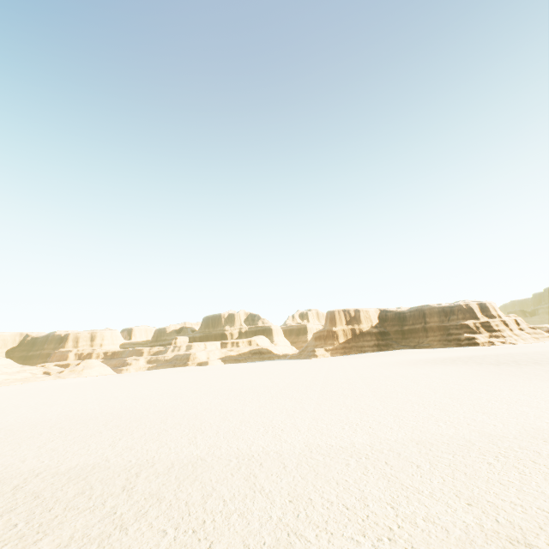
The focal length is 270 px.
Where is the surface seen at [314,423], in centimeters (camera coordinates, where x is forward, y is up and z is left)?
(1263, -685, -184)

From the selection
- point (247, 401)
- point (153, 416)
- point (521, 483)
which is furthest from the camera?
point (247, 401)

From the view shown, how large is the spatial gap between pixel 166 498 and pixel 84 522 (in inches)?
67.2

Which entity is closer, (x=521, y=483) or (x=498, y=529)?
(x=498, y=529)

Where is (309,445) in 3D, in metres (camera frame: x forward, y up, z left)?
(9.78, -6.10, -1.24)

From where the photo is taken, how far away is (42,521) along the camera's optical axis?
247 inches

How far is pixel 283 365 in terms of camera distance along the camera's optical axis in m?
62.9

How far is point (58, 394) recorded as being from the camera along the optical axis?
37.5 meters

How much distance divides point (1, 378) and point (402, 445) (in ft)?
309

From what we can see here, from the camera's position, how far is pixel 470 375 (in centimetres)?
2395

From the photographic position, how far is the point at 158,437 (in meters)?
12.4

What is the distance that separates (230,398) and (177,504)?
630 inches

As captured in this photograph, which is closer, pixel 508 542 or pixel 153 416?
pixel 508 542

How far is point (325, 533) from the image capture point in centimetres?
508

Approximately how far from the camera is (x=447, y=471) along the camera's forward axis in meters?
7.09

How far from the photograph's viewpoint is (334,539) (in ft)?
16.2

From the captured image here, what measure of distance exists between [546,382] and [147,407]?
27.6 meters

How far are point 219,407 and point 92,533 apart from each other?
1338cm

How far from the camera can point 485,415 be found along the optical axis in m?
11.7

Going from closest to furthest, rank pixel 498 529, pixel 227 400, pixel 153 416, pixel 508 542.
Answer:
pixel 508 542
pixel 498 529
pixel 153 416
pixel 227 400

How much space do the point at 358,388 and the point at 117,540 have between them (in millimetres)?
19518

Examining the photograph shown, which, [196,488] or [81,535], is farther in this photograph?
[196,488]

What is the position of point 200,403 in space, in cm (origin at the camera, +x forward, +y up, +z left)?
(2055, -966, 555)
